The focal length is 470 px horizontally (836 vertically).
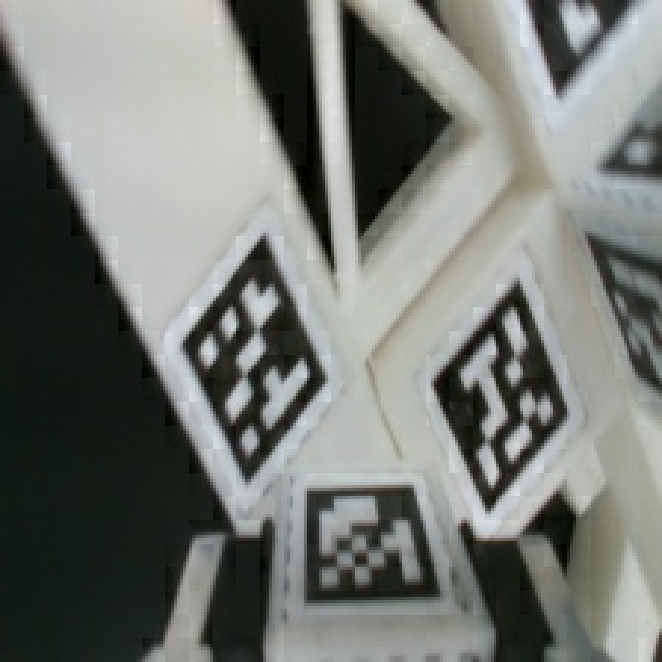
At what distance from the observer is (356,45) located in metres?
0.164

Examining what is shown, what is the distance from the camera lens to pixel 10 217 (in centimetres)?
16.5

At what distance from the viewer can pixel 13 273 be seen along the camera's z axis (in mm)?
168

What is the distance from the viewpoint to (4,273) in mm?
167

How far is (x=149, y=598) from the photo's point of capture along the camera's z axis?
185 millimetres
